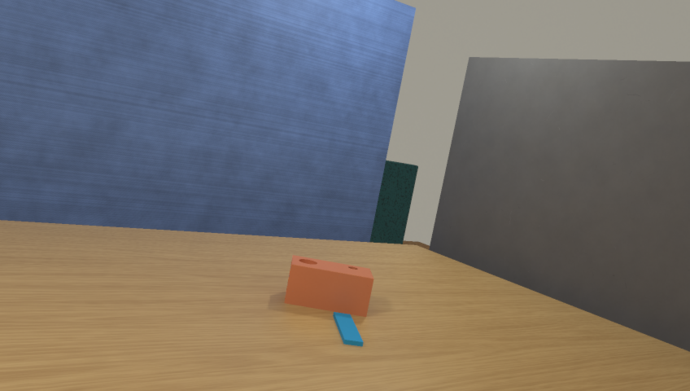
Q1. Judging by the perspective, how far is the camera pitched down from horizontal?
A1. About 6 degrees.

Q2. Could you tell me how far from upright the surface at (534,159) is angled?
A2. About 0 degrees.

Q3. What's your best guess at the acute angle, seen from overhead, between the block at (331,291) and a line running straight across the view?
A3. About 3 degrees.

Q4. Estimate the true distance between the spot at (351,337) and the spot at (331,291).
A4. About 97 millimetres.

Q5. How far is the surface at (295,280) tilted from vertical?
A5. About 0 degrees.

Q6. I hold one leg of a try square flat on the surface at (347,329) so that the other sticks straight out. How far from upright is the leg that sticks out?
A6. About 0 degrees.

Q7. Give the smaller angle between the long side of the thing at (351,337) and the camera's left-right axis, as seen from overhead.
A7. About 82 degrees.

